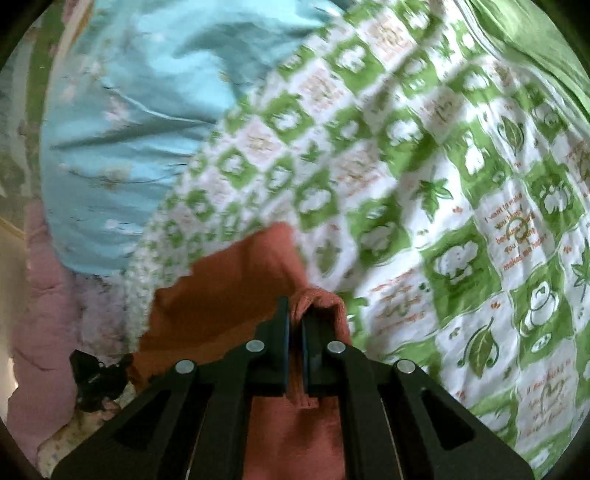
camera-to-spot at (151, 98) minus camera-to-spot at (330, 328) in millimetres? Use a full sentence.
Compared with the spot at (330, 328), the spot at (151, 98) is farther from the lens by 73 mm.
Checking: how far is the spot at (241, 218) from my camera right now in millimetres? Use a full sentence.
The range from the camera to the spot at (241, 218) is 241 mm.
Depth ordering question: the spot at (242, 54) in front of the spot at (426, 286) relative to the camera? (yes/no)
no
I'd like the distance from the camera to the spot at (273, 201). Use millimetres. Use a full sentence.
In camera coordinates, the spot at (273, 201) has a depth of 209 mm.
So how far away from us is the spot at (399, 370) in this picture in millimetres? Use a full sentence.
The depth of the spot at (399, 370) is 61 mm.
